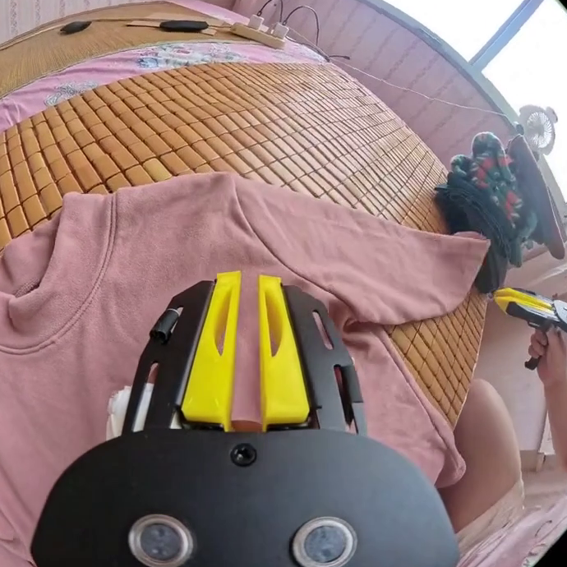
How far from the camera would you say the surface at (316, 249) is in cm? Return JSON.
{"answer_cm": 26}

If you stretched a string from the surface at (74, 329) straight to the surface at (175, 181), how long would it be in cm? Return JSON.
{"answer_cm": 16}

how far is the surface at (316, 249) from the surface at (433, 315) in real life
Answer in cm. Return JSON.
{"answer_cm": 22}

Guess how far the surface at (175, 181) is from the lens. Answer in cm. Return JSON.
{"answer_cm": 19}

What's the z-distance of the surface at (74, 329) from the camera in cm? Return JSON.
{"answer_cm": 13}

